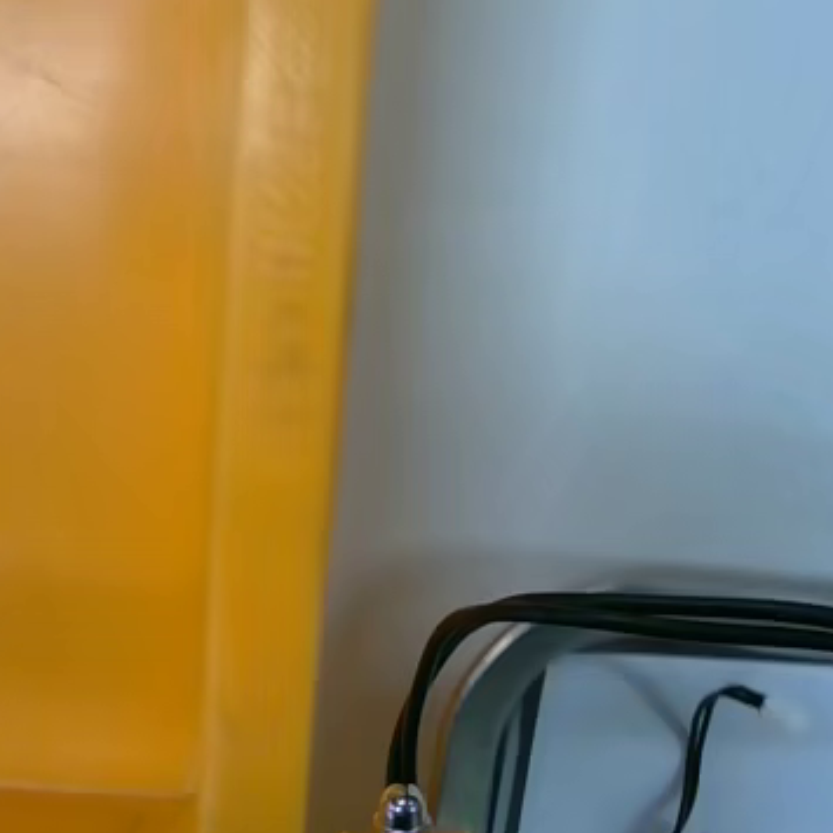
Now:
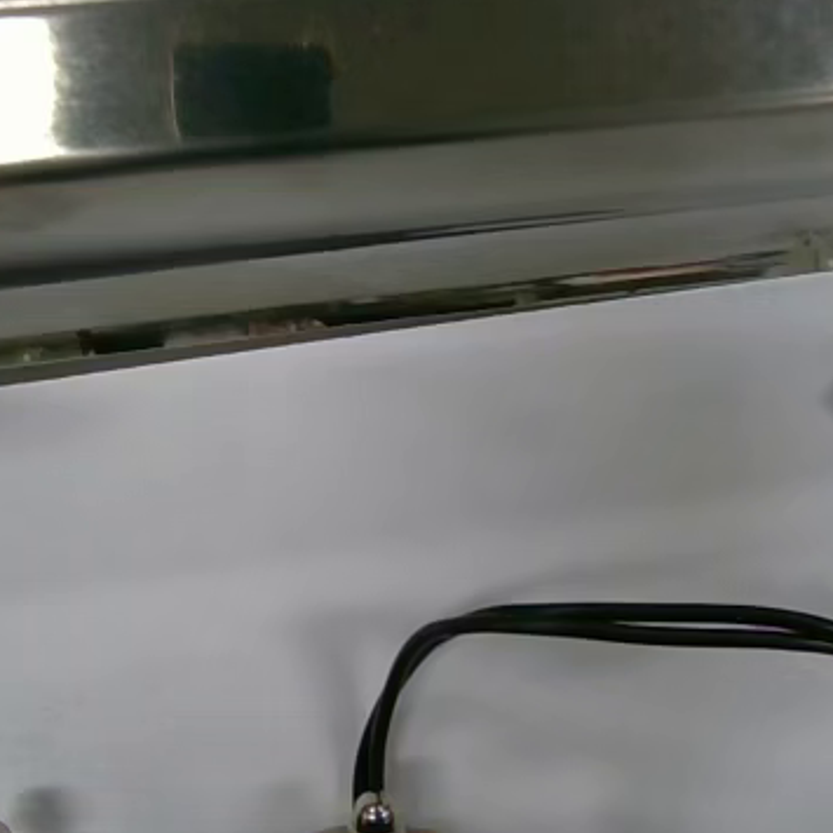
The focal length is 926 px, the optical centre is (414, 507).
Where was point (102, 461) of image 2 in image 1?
[780, 697]
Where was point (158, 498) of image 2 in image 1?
[795, 716]
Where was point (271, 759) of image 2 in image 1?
[793, 831]
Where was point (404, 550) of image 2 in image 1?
out of view
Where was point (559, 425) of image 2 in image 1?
out of view
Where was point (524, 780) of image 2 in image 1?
out of view
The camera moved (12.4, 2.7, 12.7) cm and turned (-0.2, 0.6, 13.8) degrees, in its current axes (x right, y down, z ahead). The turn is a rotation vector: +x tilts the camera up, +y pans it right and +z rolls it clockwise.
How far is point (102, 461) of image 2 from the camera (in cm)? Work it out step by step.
Same point in image 1: (780, 697)
Lens distortion: small
Without the rotation = (780, 697) rotated by (0.2, -0.6, -13.8) degrees = (803, 602)
Shift in x = 803 - 102 = 701 px
Pixels from centre = 803 - 414 = 389 px
Depth = (focal length * move right - pixels from centre * move ahead) / shift = (926 * 12.4 - 389 * 12.7) / 701 = (11482.4 - 4940.3) / 701 = 6542.1 / 701 = 9.3 cm
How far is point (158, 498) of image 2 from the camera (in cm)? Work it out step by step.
Same point in image 1: (795, 716)
Lens distortion: small
Without the rotation = (795, 716) rotated by (0.2, -0.6, -13.8) degrees = (822, 616)
Shift in x = 822 - 158 = 664 px
Pixels from centre = 822 - 414 = 408 px
Depth = (focal length * move right - pixels from centre * move ahead) / shift = (926 * 12.4 - 408 * 12.7) / 664 = (11482.4 - 5181.6) / 664 = 6300.8 / 664 = 9.5 cm
